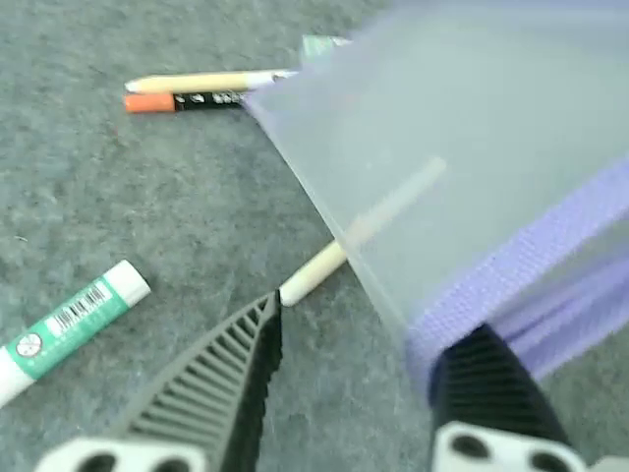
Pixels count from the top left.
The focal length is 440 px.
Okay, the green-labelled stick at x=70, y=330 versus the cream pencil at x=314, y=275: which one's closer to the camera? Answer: green-labelled stick
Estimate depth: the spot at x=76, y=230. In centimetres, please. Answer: 22.4
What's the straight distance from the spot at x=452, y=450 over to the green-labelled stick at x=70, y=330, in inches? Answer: 6.8
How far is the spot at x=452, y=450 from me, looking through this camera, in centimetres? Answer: 7.5
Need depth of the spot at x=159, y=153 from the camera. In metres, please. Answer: 0.249
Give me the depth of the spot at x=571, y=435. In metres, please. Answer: 0.256
